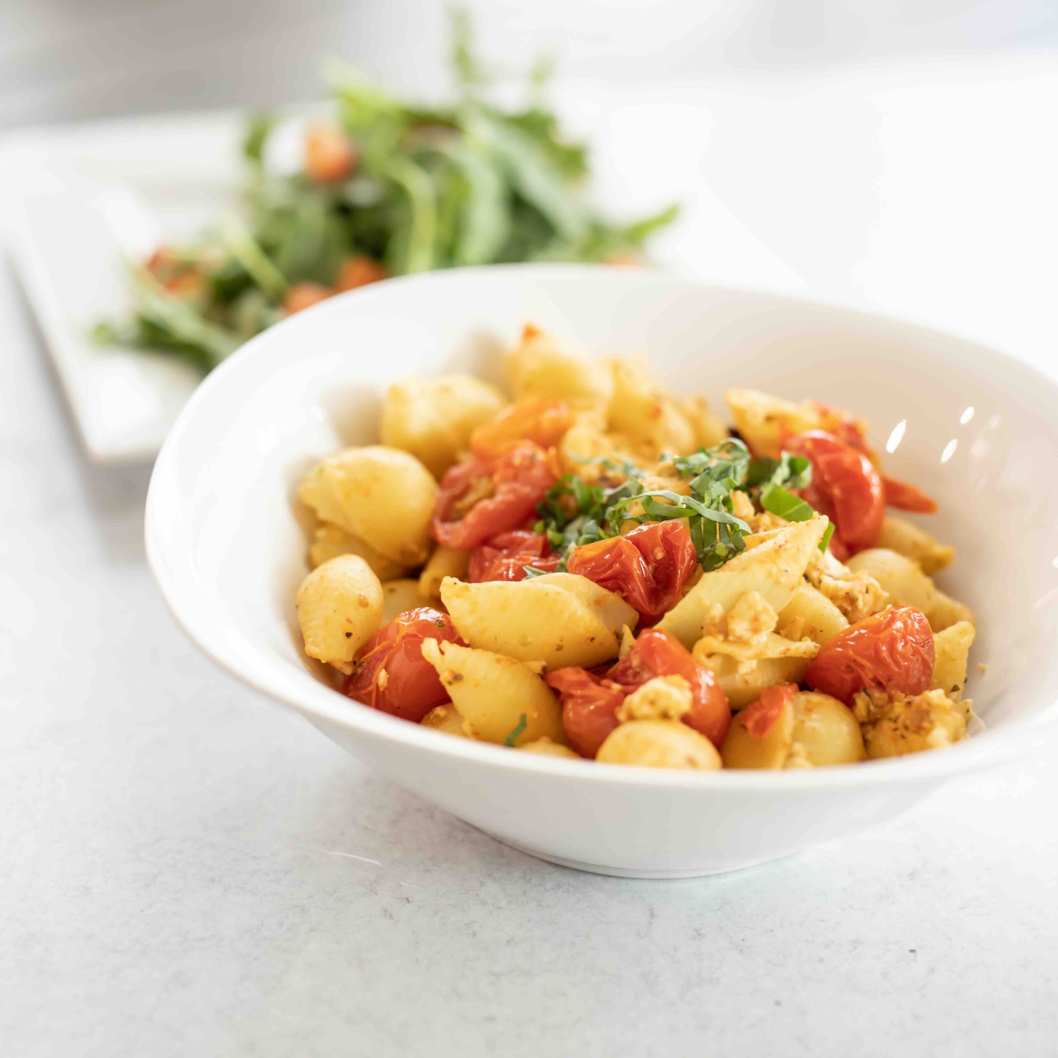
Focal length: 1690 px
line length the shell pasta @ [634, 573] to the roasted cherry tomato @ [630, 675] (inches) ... 0.9
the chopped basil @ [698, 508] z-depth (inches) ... 12.8
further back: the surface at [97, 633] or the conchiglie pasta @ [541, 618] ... surface at [97, 633]
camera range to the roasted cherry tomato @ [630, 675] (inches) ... 12.0
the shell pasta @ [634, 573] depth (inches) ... 12.6
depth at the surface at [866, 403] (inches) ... 15.7
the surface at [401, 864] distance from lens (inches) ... 12.8
